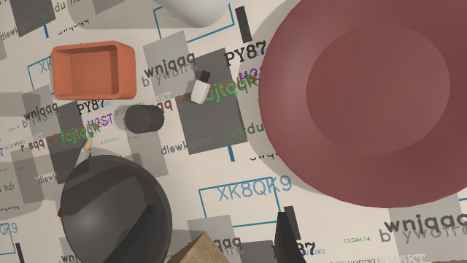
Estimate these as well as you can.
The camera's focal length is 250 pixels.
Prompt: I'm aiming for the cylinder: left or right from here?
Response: left

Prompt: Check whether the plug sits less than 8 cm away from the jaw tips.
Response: no

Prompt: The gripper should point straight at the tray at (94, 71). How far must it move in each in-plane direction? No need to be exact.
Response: 18 cm left, 4 cm up

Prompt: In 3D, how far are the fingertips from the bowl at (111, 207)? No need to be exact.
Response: about 26 cm

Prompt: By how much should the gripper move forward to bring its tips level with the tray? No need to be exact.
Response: about 22 cm

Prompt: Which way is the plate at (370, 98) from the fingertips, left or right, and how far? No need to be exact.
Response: 13 cm right

